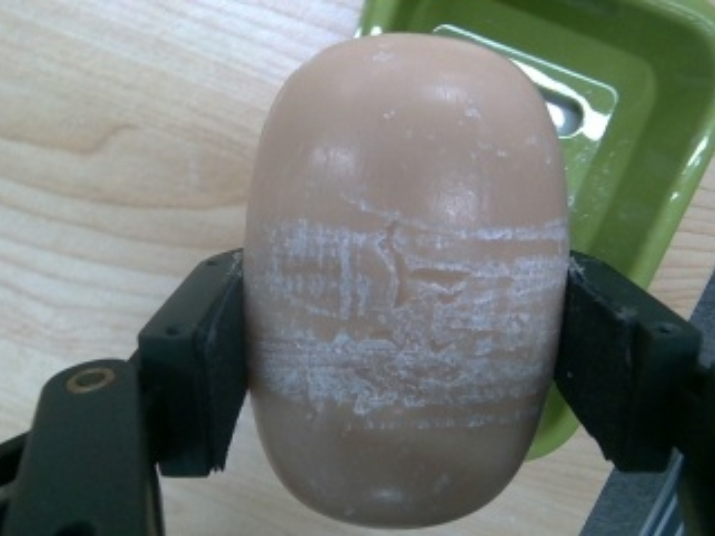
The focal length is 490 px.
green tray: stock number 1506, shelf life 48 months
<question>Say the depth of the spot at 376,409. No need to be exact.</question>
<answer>3 inches</answer>
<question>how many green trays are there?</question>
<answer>just one</answer>
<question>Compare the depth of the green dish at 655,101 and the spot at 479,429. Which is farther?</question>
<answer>the green dish at 655,101</answer>
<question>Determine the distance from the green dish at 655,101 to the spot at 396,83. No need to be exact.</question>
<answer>4 inches</answer>
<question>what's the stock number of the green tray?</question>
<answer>1506</answer>
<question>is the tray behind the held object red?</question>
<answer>no, the tray is green.</answer>
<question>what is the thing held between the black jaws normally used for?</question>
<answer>washing hands or body</answer>
